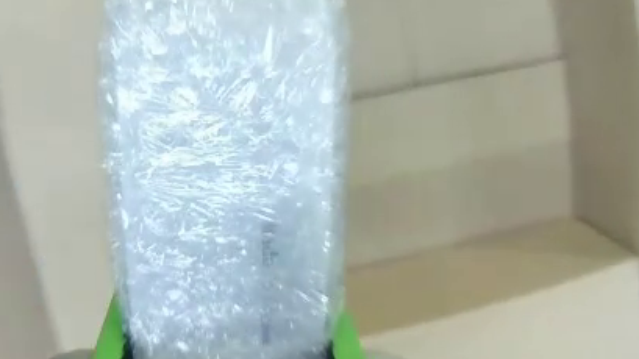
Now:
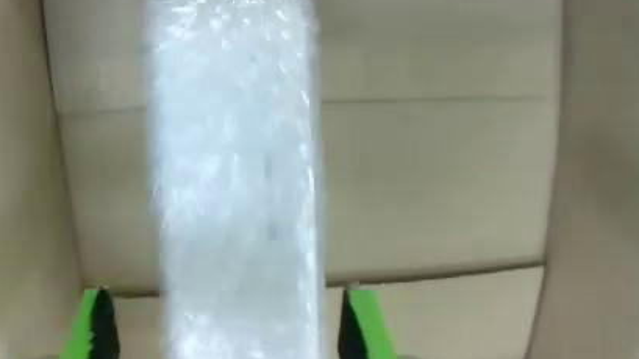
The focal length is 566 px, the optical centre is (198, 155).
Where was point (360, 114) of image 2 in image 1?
out of view
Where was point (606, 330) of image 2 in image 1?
[618, 61]
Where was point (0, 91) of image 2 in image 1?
out of view
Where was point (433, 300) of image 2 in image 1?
[499, 91]
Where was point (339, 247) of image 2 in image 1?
[427, 56]
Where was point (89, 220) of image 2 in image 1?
hidden
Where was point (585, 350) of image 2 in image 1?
[612, 89]
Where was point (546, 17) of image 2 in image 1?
out of view
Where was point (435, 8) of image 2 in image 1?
out of view
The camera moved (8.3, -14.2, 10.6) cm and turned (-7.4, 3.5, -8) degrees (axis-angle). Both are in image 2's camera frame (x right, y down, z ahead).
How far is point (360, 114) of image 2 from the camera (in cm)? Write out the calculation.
In image 1: out of view, so can't triangulate
Estimated depth: about 25.0 cm
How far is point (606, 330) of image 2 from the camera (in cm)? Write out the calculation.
In image 1: (618, 61)
Lens distortion: too large to triangulate
Estimated depth: about 19.9 cm
